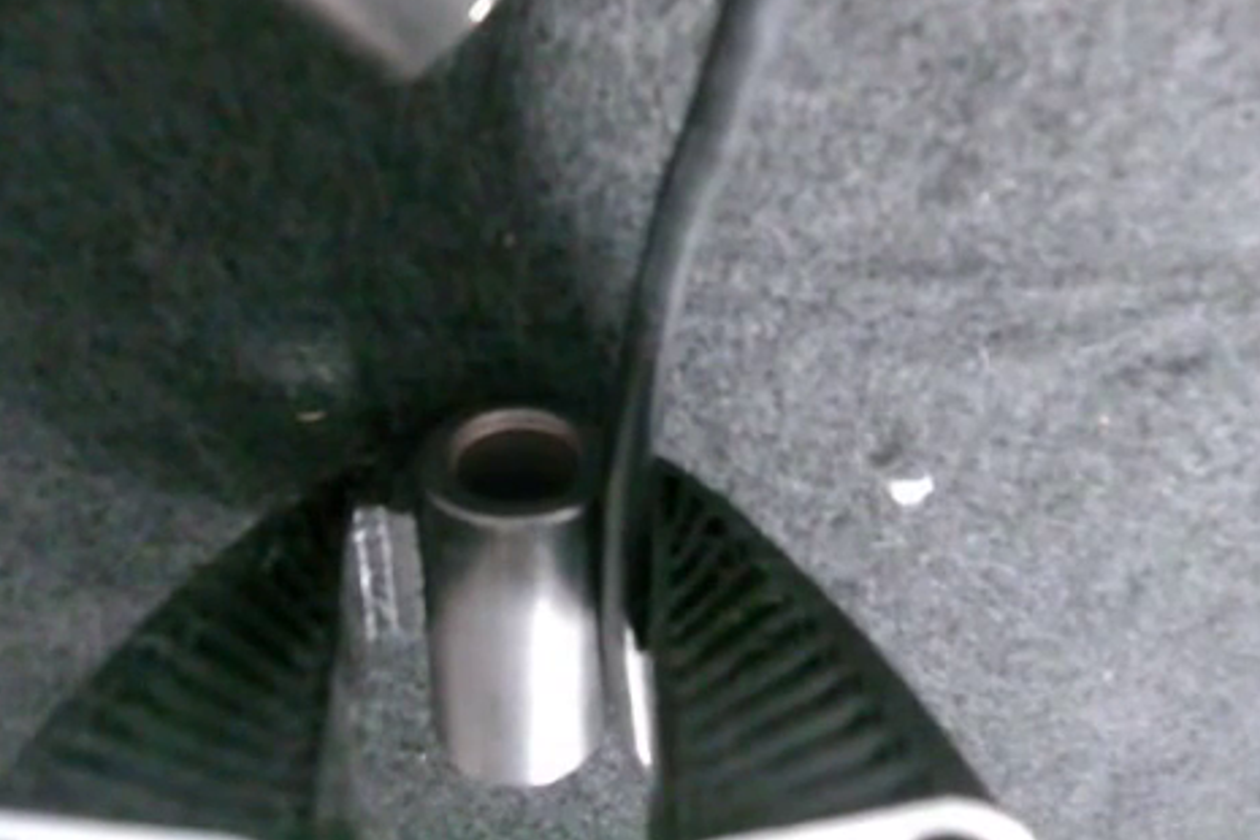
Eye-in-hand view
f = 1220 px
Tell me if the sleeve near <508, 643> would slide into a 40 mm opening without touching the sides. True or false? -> true
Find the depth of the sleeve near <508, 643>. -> About 12.2 cm from the camera.
